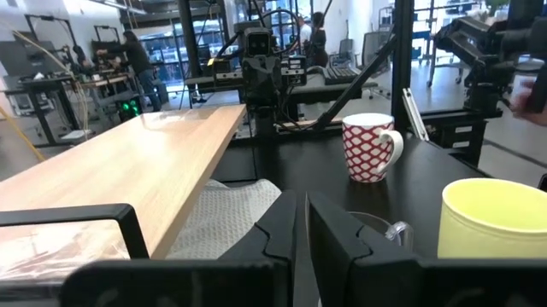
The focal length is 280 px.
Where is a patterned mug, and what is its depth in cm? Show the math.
Position in the image: (373, 143)
Edges: (344, 148), (402, 148)
Size in pixels = 402 - 344 = 58 px
Actual size ≈ 9.3 cm
Distance = focal length × actual size / size in pixels = 280 × 9.3 / 58 = 44.9 cm
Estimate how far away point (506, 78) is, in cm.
70.1
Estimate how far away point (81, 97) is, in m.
3.943
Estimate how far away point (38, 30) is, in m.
3.758
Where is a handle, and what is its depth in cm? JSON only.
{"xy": [388, 135], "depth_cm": 41.8}
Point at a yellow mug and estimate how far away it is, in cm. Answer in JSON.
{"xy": [494, 209], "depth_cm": 27.0}
